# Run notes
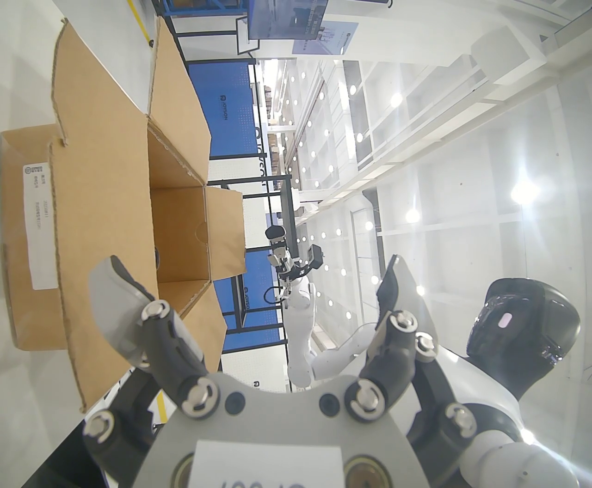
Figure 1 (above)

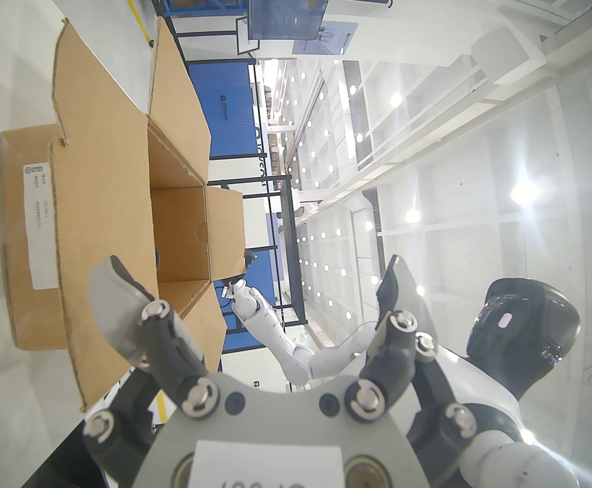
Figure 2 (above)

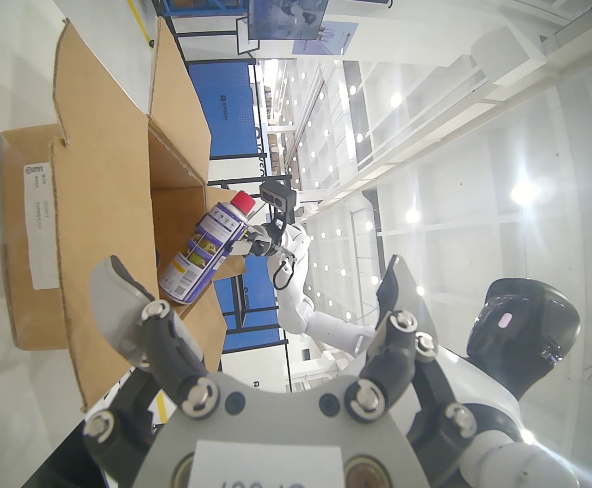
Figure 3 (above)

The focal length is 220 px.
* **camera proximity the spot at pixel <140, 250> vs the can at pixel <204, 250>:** spot at pixel <140, 250>
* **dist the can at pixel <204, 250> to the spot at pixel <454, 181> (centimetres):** 503
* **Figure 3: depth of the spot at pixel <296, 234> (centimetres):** 52
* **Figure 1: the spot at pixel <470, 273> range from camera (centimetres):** 372
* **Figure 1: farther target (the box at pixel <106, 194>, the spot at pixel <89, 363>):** box at pixel <106, 194>
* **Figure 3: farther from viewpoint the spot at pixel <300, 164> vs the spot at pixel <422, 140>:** spot at pixel <300, 164>
